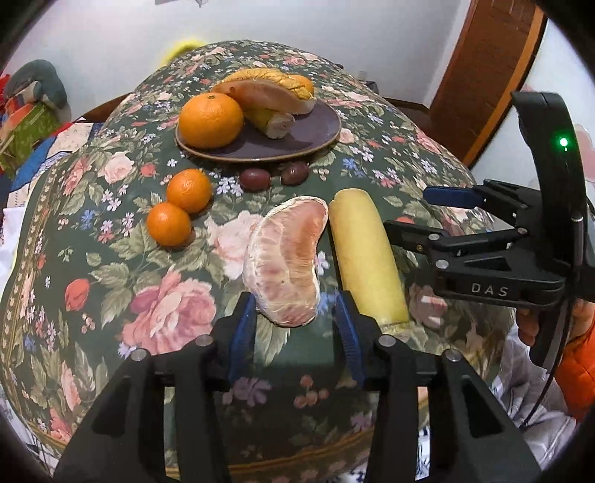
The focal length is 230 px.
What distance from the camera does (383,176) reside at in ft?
0.712

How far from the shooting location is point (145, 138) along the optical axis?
213mm

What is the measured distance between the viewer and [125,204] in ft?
0.524

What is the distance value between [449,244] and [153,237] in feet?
0.602

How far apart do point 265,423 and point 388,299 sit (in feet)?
0.304

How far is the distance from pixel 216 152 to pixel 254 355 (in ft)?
0.605

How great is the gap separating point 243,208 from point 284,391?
0.440ft

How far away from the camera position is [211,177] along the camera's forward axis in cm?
19.4

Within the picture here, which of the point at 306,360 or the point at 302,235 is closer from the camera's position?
the point at 306,360

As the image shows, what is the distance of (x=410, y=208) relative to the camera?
19.8cm

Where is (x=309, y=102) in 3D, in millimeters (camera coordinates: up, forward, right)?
(122, 177, 10)

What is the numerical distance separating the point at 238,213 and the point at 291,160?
0.078m

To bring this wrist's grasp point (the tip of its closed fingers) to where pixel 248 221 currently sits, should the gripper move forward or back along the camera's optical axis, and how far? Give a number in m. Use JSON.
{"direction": "forward", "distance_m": 0.039}

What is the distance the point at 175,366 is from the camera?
0.203 feet

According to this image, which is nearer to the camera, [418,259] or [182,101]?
[418,259]

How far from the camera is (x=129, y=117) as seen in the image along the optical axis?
258mm

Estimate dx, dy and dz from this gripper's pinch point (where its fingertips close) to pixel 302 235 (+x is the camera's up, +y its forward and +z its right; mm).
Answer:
(38, 14, 3)

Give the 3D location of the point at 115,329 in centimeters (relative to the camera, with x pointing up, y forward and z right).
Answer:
(-5.5, 9.7, -11.1)

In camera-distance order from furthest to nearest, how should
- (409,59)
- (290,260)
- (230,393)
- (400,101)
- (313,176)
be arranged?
(400,101)
(409,59)
(313,176)
(290,260)
(230,393)

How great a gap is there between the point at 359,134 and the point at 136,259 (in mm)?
278

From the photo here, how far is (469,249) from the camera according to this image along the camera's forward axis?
4.04 inches

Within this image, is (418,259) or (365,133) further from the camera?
(365,133)

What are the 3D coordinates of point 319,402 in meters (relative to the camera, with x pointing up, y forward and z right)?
(-0.086, 0.098, 0.011)

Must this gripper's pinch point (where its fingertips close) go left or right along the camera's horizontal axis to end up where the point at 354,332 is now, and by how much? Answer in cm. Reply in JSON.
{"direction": "right", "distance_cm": 2.2}

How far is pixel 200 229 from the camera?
16.1 centimetres

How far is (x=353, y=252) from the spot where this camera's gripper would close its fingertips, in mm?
42

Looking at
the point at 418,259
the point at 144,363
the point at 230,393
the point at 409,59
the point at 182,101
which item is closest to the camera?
the point at 144,363
